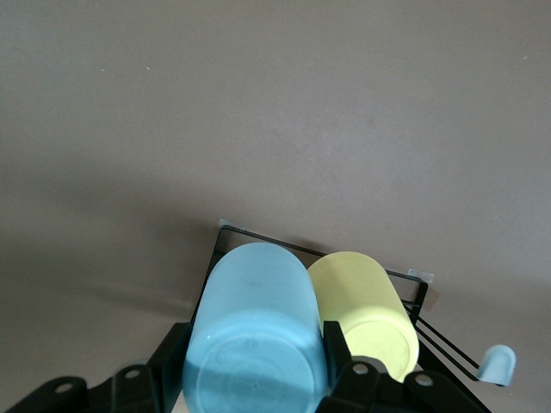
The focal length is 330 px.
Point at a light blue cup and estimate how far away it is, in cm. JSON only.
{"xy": [255, 357], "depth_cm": 12.3}
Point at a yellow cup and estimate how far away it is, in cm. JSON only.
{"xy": [356, 296], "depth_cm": 20.4}
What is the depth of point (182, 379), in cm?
12.7
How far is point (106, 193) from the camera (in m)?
0.319
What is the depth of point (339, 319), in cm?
19.2
